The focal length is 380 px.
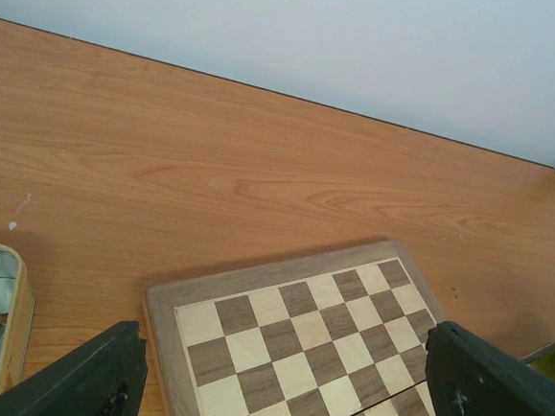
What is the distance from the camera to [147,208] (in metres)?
0.370

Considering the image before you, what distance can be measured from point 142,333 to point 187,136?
9.28 inches

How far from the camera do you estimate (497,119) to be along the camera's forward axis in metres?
0.678

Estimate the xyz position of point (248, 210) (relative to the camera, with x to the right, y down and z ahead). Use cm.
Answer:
(-3.1, 0.3, 41.3)

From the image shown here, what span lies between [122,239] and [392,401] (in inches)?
10.87

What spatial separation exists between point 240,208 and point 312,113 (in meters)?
0.231

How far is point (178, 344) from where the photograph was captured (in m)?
0.282

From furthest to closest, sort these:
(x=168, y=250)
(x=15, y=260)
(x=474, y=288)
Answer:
(x=474, y=288) → (x=168, y=250) → (x=15, y=260)

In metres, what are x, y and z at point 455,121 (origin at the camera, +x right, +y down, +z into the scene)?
(0.324, -0.158, 0.674)

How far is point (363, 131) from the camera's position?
587 millimetres

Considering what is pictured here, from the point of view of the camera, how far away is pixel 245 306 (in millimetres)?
320

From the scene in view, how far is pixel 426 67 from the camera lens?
1.894ft

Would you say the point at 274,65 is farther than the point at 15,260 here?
Yes

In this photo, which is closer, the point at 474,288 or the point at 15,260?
the point at 15,260

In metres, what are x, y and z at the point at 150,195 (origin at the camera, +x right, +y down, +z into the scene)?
(-0.129, -0.013, 0.381)

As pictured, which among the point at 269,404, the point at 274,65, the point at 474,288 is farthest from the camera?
the point at 274,65

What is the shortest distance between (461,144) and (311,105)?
0.304m

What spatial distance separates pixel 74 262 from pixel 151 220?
0.077m

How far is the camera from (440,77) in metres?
0.594

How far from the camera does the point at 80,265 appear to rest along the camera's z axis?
0.315m

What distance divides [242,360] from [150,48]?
0.437 meters

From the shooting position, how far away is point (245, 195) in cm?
42.5

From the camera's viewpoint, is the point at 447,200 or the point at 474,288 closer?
the point at 474,288
